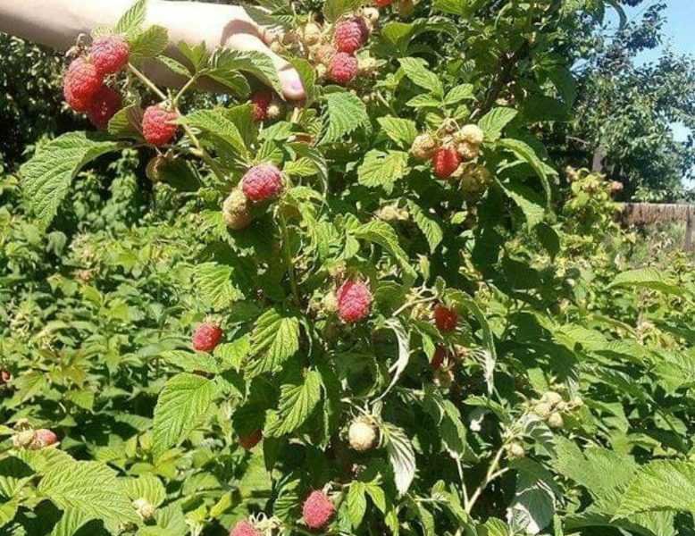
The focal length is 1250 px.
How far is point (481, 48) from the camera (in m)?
0.88
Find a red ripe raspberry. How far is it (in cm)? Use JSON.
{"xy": [80, 84], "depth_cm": 64.4}
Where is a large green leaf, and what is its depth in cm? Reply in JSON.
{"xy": [59, 170], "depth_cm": 64.5}
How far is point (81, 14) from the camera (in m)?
0.81
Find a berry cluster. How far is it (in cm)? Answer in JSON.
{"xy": [104, 94], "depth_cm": 65.9}
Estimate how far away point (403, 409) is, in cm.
82.0
